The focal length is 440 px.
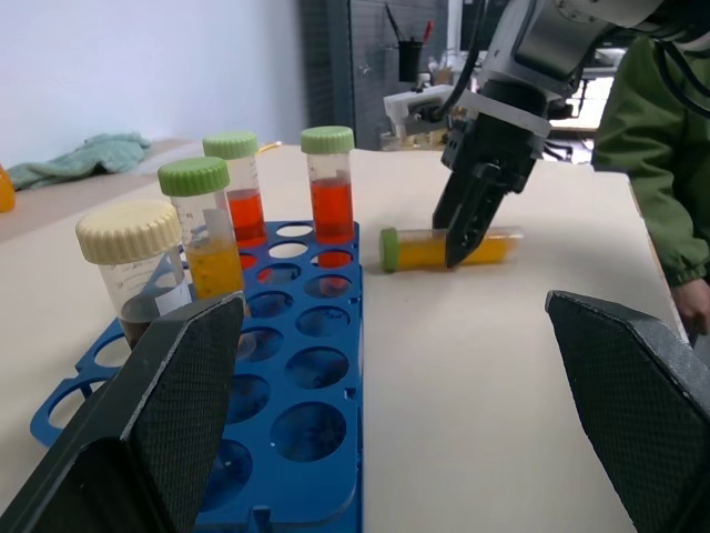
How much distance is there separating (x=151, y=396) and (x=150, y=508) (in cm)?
1.6

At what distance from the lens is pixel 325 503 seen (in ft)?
0.444

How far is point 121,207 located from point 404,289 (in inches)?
8.22

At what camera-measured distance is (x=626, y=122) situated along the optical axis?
0.857 m

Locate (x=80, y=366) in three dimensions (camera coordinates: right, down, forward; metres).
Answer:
(-0.125, 0.045, 0.198)

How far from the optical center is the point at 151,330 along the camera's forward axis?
0.074m

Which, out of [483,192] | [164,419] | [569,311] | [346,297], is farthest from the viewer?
[483,192]

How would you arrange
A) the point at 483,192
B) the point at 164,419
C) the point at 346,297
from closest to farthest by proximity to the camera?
the point at 164,419 < the point at 346,297 < the point at 483,192

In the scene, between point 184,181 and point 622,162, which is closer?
point 184,181

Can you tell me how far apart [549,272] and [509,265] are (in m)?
0.030

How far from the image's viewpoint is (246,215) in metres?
0.302

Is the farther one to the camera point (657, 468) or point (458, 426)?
point (458, 426)

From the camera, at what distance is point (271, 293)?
252 mm

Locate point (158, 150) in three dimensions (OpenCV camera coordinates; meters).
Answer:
(-0.351, -0.211, 0.777)

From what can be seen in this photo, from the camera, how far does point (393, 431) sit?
21.2 centimetres

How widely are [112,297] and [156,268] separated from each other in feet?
0.070

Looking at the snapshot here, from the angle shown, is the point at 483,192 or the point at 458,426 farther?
the point at 483,192

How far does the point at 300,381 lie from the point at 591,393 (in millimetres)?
132

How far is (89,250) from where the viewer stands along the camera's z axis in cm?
15.0

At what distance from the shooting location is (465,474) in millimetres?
189

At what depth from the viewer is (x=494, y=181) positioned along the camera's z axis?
305 millimetres

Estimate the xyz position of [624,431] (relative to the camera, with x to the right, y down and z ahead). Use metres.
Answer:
(0.046, 0.028, 0.073)
